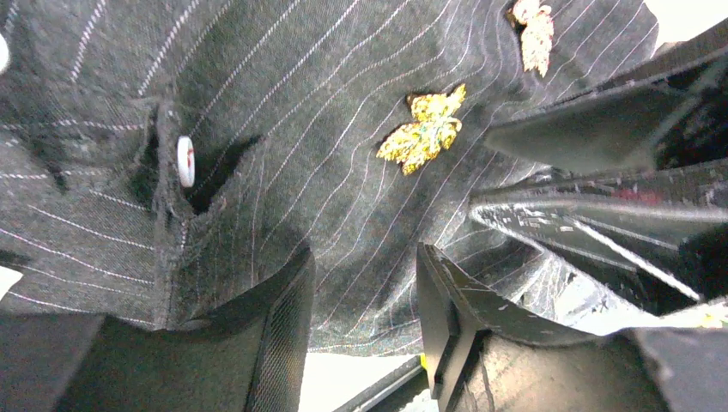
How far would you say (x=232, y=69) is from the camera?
101 millimetres

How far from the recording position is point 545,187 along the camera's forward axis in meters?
0.132

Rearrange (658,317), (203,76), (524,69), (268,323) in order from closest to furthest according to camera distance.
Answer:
(268,323)
(203,76)
(658,317)
(524,69)

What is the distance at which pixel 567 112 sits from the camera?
14.6 centimetres

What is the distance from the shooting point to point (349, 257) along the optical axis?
0.161 meters

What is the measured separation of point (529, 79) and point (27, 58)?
7.56 inches

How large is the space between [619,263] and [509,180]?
69 millimetres

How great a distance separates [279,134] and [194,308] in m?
0.060

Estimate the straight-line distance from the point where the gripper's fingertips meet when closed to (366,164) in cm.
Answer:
3.6

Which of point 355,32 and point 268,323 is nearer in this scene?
point 268,323

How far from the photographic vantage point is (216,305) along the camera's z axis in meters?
0.120

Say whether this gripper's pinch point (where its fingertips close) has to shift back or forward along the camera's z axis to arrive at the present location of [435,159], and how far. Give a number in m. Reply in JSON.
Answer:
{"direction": "forward", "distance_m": 0.022}

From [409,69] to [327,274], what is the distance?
88 mm

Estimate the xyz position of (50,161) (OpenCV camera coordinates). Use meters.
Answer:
(-0.072, -0.010, 0.083)

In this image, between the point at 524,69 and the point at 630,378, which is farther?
the point at 524,69

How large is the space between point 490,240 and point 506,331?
0.455ft

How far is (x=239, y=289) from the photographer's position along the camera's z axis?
0.131 meters

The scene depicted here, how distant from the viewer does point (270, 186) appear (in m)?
0.128

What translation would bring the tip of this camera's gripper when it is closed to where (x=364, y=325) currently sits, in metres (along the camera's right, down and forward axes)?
(-0.003, 0.035, 0.019)

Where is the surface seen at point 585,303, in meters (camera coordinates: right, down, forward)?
(0.229, 0.103, 0.390)

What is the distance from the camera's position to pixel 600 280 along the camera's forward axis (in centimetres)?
14.4

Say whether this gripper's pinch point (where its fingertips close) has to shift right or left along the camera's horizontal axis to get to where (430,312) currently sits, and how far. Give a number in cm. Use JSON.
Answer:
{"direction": "right", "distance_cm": 1.8}

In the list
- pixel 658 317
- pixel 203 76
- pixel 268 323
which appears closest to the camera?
pixel 268 323

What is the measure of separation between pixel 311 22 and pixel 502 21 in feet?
0.357

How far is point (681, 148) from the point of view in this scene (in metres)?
0.143

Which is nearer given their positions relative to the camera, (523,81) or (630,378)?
(630,378)

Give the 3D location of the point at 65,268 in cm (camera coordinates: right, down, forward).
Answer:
(-8.4, 1.7, 10.2)
